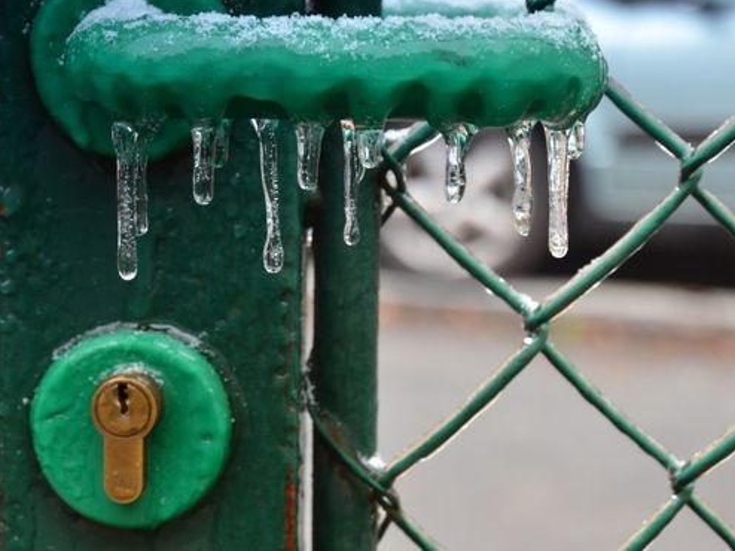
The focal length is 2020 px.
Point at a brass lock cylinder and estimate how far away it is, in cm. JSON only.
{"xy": [125, 431], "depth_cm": 51.8}
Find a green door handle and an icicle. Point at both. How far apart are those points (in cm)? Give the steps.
Green door handle: pixel (295, 72), depth ≈ 45.5 cm
Icicle: pixel (125, 197), depth ≈ 50.7 cm
Gap in the image plane ≈ 5.3 cm
Depth gap = 50.7 - 45.5 = 5.2 cm
Total distance = √(gap in the image plane² + depth gap²) = √(5.3² + 5.2²) = 7.4 cm
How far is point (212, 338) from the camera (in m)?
0.530
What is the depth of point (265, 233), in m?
0.530
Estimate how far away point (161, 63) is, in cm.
46.0
